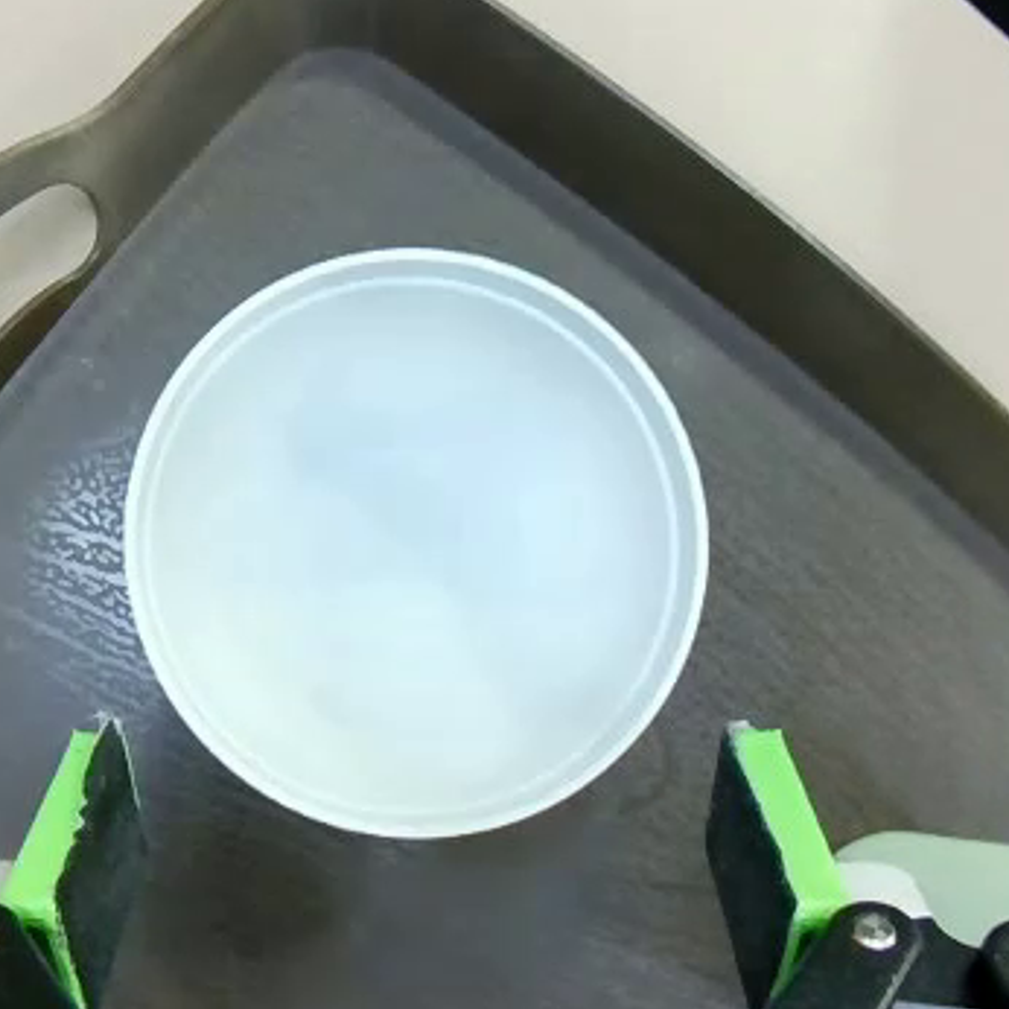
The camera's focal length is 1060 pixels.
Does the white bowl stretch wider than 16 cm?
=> no
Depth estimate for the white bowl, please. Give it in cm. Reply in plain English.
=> I'd estimate 24.5 cm.
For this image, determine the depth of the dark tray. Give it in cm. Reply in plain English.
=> It's 26.7 cm away.
